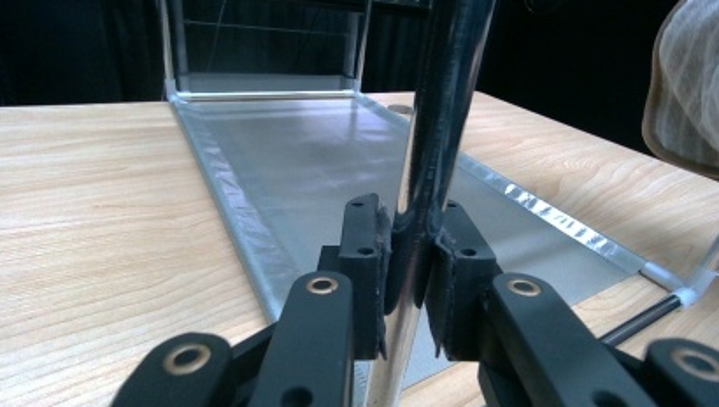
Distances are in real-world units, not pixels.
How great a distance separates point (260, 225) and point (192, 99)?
294 millimetres

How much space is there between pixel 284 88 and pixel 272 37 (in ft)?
1.036

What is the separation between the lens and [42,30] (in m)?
1.282

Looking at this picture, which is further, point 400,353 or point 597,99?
point 597,99

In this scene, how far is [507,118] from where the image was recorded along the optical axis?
61.2cm

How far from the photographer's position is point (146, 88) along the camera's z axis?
1637 mm

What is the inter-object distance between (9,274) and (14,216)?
0.061m

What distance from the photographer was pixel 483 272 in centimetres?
6.8

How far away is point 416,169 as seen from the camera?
0.215 ft

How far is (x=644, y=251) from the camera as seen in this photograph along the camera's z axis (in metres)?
0.313

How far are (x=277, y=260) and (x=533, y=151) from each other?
38.5 cm

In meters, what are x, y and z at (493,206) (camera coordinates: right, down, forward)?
(0.123, 0.002, 0.347)

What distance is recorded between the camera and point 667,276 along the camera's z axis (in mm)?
277

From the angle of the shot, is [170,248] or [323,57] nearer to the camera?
[170,248]

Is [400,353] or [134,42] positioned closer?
[400,353]

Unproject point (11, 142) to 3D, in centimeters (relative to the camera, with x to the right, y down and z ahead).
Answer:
(-30.2, -5.3, 33.1)

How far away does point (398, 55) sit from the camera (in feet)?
7.602

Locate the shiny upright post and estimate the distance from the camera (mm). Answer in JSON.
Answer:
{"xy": [442, 100], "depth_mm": 60}
